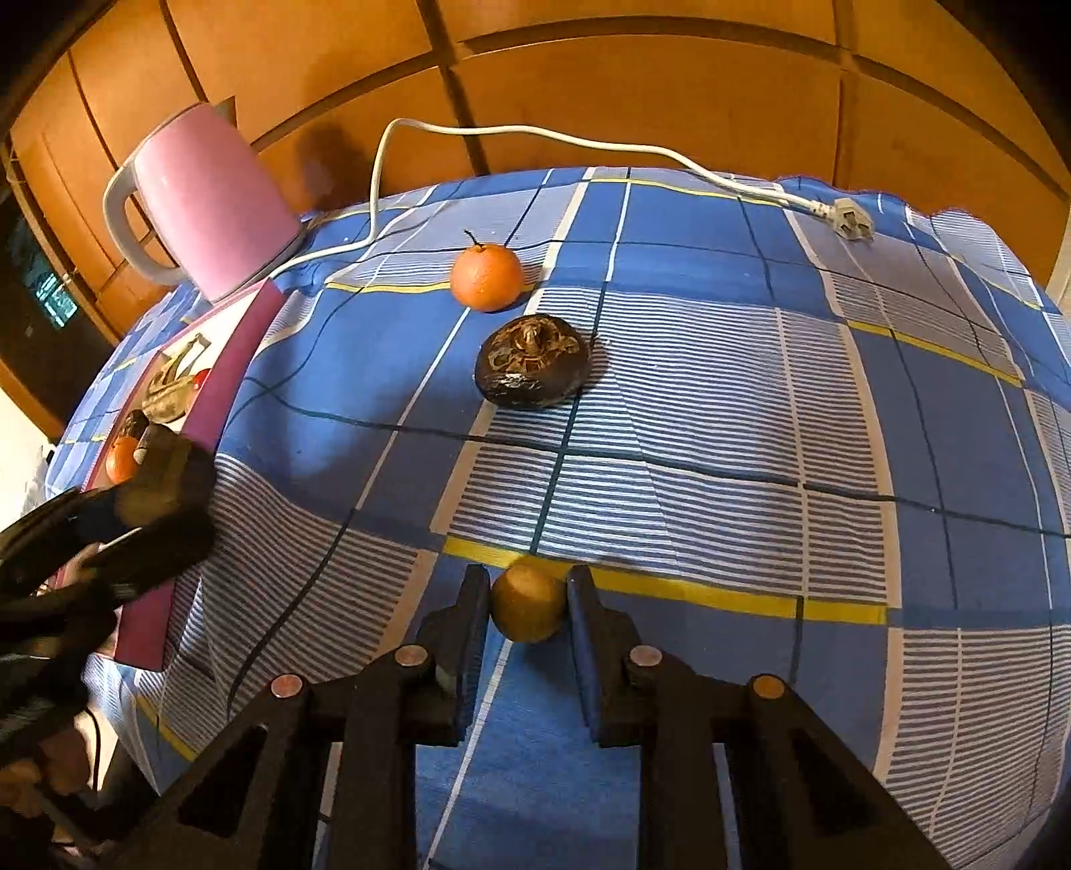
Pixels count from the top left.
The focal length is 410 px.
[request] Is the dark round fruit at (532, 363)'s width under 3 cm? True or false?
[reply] False
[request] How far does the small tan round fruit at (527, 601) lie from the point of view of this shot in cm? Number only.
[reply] 11
